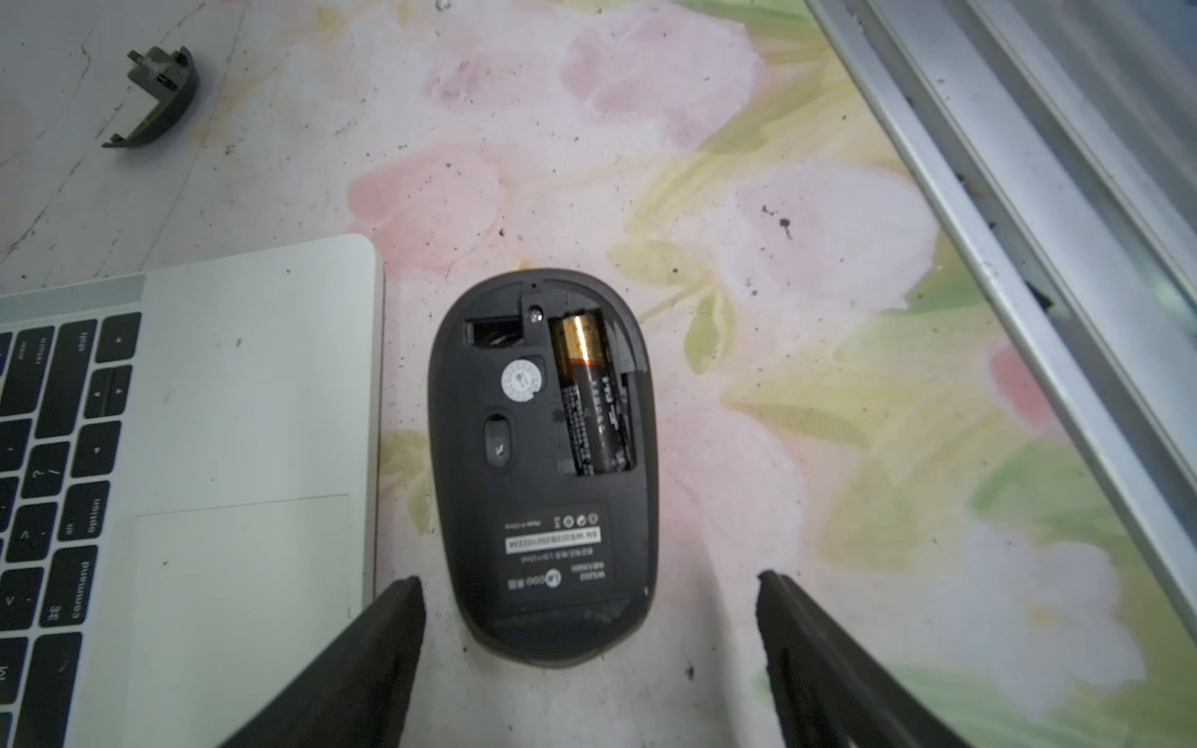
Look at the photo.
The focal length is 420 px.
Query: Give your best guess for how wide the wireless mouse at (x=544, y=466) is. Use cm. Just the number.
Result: 5.7
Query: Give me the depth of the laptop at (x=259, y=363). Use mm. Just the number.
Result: 143
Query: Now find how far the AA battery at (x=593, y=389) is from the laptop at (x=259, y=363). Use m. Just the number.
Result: 0.119
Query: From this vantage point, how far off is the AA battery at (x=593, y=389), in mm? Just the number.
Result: 110
